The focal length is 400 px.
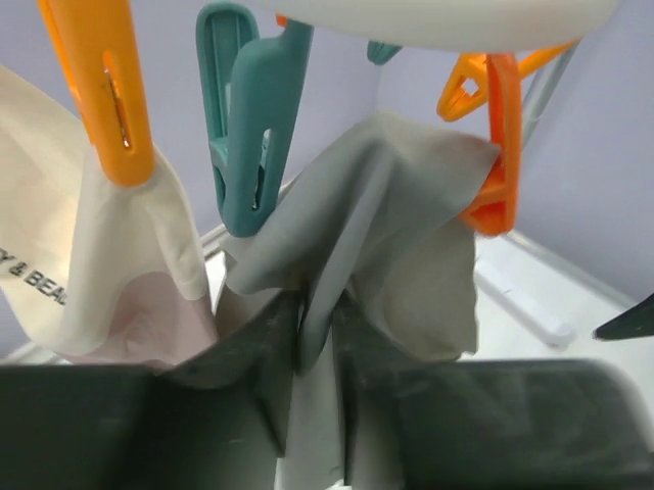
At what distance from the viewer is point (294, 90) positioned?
9.7 centimetres

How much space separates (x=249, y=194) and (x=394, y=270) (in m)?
0.058

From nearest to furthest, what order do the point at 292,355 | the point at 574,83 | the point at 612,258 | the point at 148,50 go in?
1. the point at 292,355
2. the point at 148,50
3. the point at 574,83
4. the point at 612,258

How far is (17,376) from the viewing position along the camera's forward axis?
34mm

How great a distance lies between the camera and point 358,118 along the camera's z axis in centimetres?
75.0

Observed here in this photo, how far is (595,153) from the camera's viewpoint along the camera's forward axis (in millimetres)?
559

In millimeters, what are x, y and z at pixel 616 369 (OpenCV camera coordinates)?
(375, 155, 517)

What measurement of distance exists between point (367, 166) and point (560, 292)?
583 millimetres

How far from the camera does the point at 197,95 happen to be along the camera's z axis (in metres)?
0.461

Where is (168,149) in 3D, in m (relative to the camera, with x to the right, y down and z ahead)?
(-0.190, -0.119, 0.468)

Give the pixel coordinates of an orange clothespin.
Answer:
(507, 133)

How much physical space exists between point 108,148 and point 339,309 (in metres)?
0.075

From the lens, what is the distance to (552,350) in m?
0.524

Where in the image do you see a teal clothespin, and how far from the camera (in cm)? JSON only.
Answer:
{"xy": [245, 133], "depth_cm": 10.1}

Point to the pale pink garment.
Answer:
(123, 276)

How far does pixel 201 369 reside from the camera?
0.074m

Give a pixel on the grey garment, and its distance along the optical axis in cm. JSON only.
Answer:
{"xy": [399, 225], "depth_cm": 12.7}

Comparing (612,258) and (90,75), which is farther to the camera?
(612,258)

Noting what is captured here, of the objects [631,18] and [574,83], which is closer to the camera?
[631,18]

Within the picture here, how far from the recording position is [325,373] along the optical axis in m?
0.135

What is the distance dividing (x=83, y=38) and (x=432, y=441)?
9.1 centimetres
